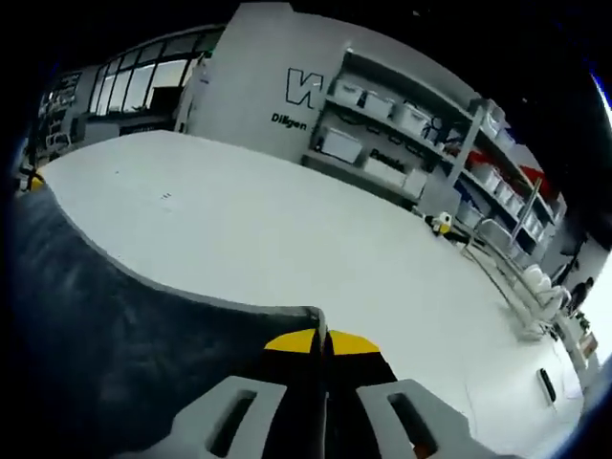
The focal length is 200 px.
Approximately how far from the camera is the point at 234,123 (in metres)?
2.118

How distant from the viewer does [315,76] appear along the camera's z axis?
6.071 feet

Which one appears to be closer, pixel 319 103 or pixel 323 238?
pixel 323 238

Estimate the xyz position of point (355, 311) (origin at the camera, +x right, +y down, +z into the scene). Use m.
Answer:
(0.043, 0.083, 0.219)

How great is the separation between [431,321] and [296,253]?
8.71 inches

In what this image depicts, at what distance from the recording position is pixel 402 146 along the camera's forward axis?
2.179 meters

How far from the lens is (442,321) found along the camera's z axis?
0.820 ft

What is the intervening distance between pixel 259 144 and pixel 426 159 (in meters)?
2.160

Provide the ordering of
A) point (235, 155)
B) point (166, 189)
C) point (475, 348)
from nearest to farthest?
point (475, 348) → point (166, 189) → point (235, 155)

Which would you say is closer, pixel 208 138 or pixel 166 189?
pixel 166 189

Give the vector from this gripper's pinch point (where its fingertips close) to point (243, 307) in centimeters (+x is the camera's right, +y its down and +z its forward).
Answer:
(-8.0, 0.8, 4.2)

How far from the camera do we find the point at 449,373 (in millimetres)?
166

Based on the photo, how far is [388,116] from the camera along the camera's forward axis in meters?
1.729

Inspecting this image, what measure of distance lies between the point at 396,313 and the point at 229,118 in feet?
8.975

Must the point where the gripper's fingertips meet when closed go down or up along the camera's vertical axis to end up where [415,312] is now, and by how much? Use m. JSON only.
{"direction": "down", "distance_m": 0.050}

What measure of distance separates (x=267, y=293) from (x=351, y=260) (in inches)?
6.14

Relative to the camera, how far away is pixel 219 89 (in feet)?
5.920

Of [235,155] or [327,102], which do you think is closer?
[235,155]

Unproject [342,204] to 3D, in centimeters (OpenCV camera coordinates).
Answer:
(6.7, -9.4, 54.1)

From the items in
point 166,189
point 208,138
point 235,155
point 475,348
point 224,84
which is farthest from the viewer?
point 208,138

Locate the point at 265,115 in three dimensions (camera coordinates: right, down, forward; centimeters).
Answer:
(-65.1, -152.8, 210.3)

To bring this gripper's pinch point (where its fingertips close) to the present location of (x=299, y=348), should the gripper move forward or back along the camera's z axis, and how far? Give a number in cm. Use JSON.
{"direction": "back", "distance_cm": 3.8}

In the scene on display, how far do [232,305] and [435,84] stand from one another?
3023 millimetres

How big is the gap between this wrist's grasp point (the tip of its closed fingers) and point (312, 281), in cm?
11.3

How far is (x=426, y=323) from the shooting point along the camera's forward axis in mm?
237

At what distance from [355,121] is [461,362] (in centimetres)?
248.0

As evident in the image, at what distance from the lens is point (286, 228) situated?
32.5 centimetres
